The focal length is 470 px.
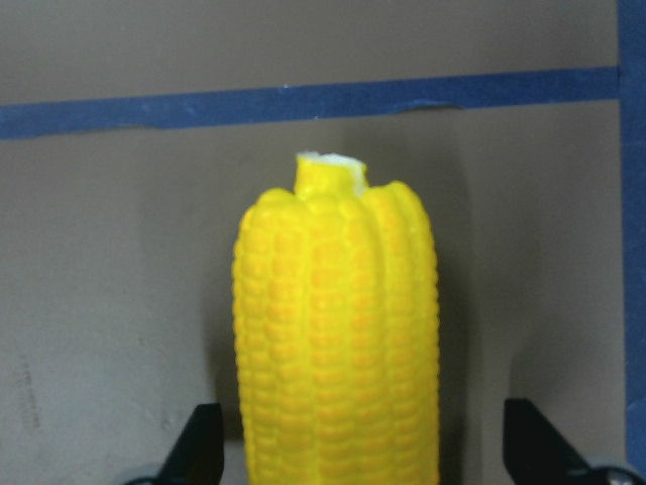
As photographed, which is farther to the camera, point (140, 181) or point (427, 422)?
point (140, 181)

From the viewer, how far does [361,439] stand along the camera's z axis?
0.103 m

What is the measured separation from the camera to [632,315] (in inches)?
5.81

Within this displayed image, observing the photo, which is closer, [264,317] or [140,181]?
[264,317]

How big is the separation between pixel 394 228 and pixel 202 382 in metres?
0.079

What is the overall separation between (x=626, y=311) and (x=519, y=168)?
58mm

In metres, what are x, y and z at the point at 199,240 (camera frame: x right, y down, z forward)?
(-0.037, -0.001, 0.139)

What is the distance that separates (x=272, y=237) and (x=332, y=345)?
27 millimetres

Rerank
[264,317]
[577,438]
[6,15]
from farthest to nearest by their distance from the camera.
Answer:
[577,438], [6,15], [264,317]

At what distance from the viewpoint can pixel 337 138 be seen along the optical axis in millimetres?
138

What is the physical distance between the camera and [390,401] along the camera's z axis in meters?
0.104

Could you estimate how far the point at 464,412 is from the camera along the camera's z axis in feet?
0.485

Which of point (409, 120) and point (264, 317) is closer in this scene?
point (264, 317)

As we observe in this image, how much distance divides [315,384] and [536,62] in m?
0.112

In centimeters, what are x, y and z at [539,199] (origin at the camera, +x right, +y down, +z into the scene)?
(6.5, -1.4, 14.3)

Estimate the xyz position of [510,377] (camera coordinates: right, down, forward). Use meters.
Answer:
(0.059, 0.042, 0.148)

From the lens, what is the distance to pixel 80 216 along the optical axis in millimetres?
137

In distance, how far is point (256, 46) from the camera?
0.441 feet

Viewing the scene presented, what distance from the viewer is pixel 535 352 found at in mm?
147

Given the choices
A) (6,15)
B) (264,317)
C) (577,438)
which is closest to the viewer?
(264,317)

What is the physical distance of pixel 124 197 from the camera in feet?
0.448

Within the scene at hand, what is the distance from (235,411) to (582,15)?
15.8cm

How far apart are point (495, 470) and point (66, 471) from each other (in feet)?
0.442
